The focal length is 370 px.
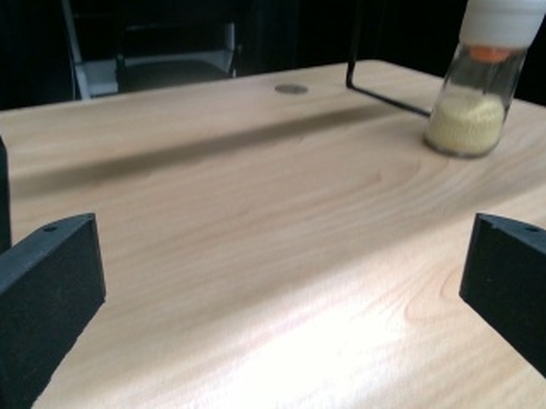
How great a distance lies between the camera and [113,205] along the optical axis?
0.222 metres

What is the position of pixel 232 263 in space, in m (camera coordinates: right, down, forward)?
(-0.021, 0.030, 0.186)

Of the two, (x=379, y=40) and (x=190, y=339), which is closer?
(x=190, y=339)

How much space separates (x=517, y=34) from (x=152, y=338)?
0.951 feet

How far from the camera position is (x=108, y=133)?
31.1 cm

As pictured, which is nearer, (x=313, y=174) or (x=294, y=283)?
(x=294, y=283)

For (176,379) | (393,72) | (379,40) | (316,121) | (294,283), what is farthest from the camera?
(379,40)

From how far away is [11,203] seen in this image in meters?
0.214

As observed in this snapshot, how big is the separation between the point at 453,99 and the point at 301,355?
241 millimetres

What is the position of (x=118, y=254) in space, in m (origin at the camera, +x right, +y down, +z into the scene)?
(-0.080, 0.026, 0.185)

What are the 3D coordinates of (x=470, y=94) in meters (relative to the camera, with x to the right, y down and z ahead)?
(0.145, -0.082, 0.286)

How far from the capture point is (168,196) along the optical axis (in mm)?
234

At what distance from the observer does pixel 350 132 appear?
343 mm

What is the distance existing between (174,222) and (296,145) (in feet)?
0.453

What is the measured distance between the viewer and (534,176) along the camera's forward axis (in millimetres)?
287

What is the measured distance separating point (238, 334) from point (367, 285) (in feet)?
0.222

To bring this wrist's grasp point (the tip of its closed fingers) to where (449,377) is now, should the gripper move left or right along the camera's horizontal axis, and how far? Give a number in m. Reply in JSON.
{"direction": "right", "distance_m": 0.063}

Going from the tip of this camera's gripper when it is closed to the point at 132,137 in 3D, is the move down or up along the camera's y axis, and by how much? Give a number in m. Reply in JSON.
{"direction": "up", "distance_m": 0.064}

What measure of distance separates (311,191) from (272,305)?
105 millimetres

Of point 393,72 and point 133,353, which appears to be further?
point 393,72

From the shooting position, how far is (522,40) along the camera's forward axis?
0.849ft

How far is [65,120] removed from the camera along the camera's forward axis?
32.8cm

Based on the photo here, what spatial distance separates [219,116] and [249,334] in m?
0.258

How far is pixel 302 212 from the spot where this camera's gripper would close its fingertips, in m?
0.117

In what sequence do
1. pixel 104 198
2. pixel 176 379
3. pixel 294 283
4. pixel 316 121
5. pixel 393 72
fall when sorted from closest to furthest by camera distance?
1. pixel 176 379
2. pixel 294 283
3. pixel 104 198
4. pixel 316 121
5. pixel 393 72

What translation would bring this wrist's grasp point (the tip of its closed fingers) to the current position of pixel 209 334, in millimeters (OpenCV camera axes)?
(-27, 47, 35)

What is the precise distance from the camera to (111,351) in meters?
0.137
